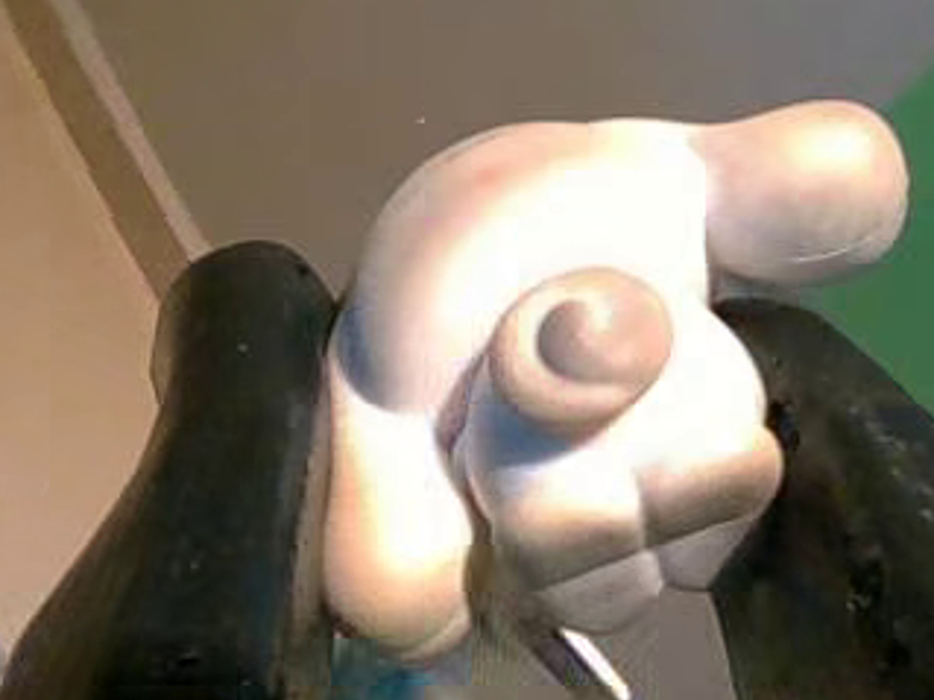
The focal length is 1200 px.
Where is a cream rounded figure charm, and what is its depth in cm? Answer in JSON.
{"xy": [546, 396], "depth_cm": 7.6}
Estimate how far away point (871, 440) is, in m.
0.07
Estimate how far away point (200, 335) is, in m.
0.09
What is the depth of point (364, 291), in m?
0.09
